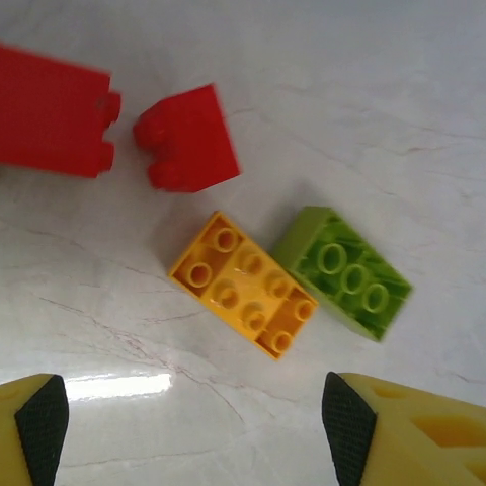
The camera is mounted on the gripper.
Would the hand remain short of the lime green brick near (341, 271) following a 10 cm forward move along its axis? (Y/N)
N.
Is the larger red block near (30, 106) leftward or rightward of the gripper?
Left.
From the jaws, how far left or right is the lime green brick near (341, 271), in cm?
Right 6.4 cm.
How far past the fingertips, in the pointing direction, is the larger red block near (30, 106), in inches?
1.9 in.
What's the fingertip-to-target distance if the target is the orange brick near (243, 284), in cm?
7.0 cm.
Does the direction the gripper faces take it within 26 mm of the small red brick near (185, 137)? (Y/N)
N.
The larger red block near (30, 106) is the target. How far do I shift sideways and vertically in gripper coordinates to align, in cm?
Left 4.6 cm / up 5.8 cm.
